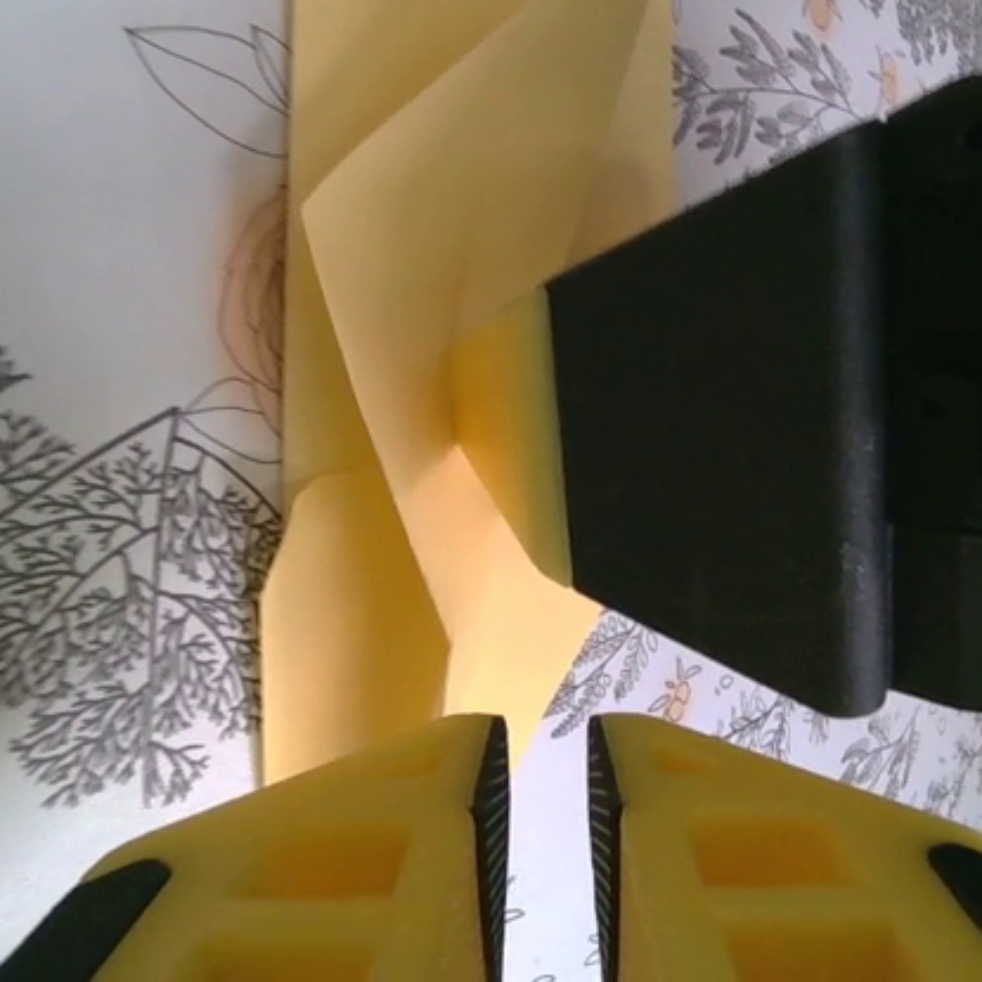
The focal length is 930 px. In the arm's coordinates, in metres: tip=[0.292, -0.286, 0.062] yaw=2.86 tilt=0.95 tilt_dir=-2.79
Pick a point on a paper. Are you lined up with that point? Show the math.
Paper: pixel (453, 202)
Going straight down, the gripper lands at: (294, 685)
Error right in the picture ~ 0.027 m
Error up in the picture ~ 0.070 m
Picture right, in the arm's axes = (cos(yaw), sin(yaw)) = (cos(2.86), sin(2.86)) = (-0.961, 0.278)
Picture up, in the arm's axes = (-sin(yaw), cos(yaw)) = (-0.278, -0.961)
Move = error right * picture right + error up * picture up = 0.027 * (-0.961, 0.278) + 0.070 * (-0.278, -0.961) = (-0.045, -0.060) m
Target = tip + move = (0.292, -0.286) + (-0.045, -0.060) = (0.247, -0.346) m
Distance to move = sqrt((-0.045)**2 + (-0.060)**2) = 0.075 m
Lined up (within 0.02 m)? 0.075 >= 0.02, so no
